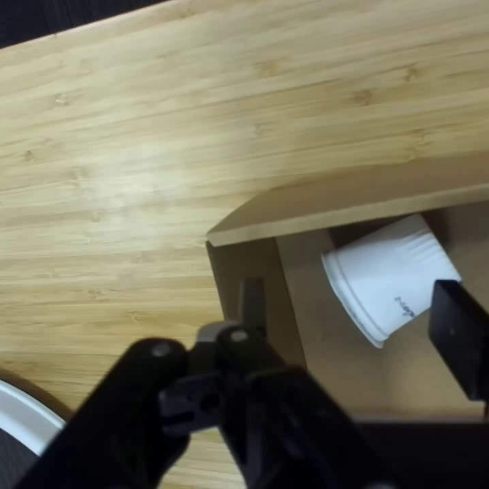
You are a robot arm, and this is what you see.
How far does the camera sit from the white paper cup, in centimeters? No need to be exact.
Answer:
21
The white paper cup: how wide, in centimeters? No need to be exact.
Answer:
5
